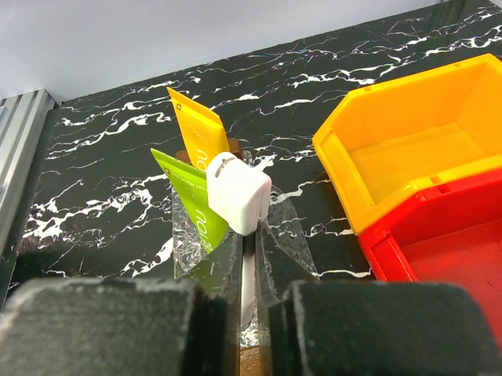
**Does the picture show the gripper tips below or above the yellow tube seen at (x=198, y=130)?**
Below.

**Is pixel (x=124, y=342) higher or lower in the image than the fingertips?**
Lower.

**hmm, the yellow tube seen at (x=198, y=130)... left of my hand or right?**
Left.

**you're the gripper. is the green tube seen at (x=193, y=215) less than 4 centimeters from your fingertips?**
No.

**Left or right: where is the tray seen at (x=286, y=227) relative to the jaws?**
Right.

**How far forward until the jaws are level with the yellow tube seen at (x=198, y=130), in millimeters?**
71 millimeters.

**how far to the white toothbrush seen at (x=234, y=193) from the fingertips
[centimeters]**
4.4 centimeters.

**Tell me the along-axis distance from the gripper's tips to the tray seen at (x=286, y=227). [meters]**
0.089 meters.

